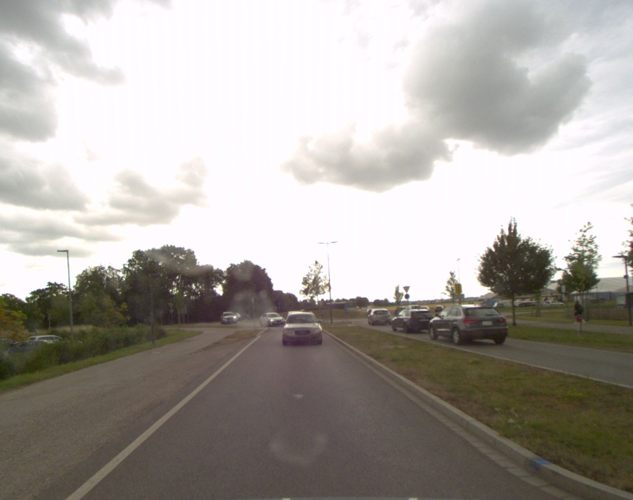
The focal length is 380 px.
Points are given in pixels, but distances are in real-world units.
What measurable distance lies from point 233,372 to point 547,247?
22742 mm

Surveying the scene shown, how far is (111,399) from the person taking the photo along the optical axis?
7340mm

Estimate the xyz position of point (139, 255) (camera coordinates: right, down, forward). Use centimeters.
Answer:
(-3576, 112, 7320)

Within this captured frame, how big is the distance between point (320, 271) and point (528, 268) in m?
38.7

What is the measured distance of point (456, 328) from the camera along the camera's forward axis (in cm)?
1492

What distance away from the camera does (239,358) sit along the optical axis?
12.5 metres

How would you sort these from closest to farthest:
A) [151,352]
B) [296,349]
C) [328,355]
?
1. [328,355]
2. [296,349]
3. [151,352]

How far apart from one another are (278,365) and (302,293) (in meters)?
49.3

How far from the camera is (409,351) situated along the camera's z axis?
42.1 ft

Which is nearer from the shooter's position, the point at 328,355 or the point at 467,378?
the point at 467,378

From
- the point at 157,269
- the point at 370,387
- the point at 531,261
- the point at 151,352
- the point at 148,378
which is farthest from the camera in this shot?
the point at 157,269

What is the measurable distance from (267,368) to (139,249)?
72.8m

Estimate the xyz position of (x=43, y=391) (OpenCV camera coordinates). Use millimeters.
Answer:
(-7055, 3611, 8685)

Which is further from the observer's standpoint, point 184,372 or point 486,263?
point 486,263

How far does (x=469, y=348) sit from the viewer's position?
1416 cm

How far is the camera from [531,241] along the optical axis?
25.4 meters

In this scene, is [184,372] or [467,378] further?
[184,372]

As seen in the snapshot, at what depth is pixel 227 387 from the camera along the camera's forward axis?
7718 millimetres

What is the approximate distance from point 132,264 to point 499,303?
76.8 m

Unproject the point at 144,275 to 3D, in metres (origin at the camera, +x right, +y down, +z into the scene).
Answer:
(-34.25, 5.02, 72.01)

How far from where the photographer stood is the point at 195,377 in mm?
9380

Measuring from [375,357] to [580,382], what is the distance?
530cm

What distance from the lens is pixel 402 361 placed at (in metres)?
10.3
